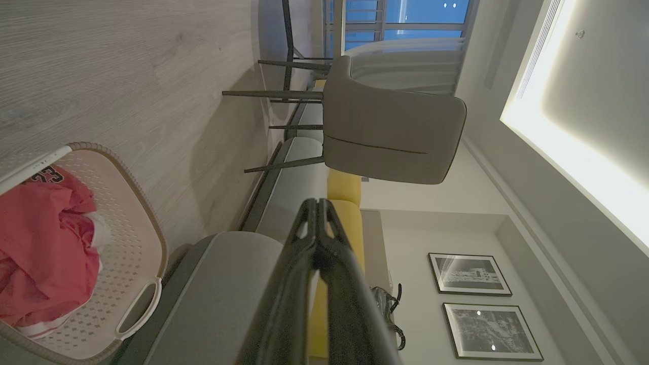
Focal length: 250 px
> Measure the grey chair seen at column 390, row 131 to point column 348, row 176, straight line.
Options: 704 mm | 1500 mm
1500 mm
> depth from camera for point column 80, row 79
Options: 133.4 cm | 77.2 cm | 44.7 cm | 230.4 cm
44.7 cm
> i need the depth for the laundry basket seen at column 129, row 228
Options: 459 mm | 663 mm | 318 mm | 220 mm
459 mm
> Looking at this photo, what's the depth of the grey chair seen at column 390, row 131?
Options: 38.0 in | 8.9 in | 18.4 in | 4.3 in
38.0 in
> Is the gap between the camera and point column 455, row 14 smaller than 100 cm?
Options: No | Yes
No
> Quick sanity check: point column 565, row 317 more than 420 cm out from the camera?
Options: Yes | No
No
